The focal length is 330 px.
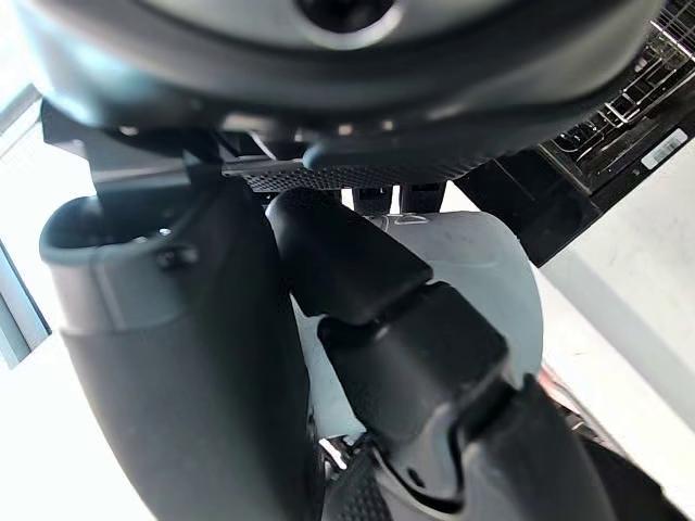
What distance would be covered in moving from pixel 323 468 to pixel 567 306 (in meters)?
0.324

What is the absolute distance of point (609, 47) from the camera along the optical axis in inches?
1.68

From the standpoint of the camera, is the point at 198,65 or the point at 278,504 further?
the point at 278,504

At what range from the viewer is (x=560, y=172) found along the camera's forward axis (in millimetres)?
368

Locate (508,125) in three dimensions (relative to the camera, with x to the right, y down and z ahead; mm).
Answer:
(23, -21, 48)

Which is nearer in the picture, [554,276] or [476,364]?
[476,364]

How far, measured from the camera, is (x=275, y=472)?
61 millimetres

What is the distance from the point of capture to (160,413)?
50 mm

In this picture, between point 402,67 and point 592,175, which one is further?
point 592,175

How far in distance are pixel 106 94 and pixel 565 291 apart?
37.8 cm

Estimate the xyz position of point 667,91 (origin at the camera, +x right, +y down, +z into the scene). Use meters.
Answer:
(0.362, -0.201, 0.367)

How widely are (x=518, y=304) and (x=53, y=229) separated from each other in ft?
0.330

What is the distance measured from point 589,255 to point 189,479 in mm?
407

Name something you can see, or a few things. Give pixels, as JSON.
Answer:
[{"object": "cup", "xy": [494, 272]}]

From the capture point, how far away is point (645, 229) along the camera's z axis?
13.66 inches

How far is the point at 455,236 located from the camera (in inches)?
3.79

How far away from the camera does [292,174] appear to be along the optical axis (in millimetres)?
74

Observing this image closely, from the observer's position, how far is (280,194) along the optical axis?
8.4cm
